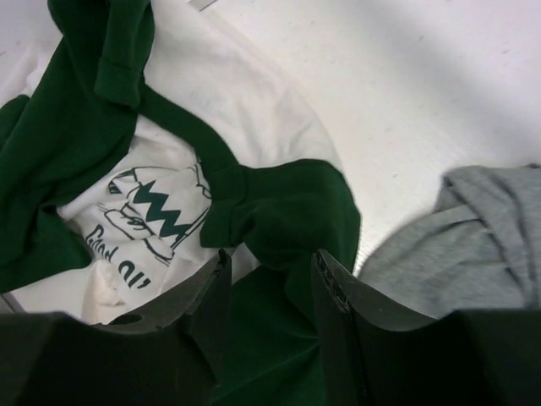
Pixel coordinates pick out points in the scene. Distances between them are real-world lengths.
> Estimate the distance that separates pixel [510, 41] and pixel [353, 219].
Roughly 0.214 meters.
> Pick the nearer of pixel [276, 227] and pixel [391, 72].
Looks like pixel [276, 227].
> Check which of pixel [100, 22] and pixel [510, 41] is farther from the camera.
Pixel [510, 41] is further.
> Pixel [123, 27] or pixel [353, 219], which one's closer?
Looks like pixel [123, 27].
